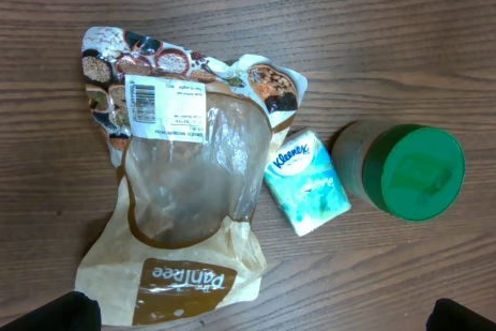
In reality, the teal tissue pack is 0.052 meters wide.
Of the two, the teal tissue pack and the green-lidded jar, the one nearest the camera is the green-lidded jar.
Width-wise, the green-lidded jar comes in at 0.060 meters.
The actual length of the green-lidded jar is close to 0.095 meters.
Measured along its longest side, the teal tissue pack is about 0.073 meters.
Taking depth into account, the teal tissue pack at pixel [300, 177] and the green-lidded jar at pixel [401, 164] are 0.077 meters apart.
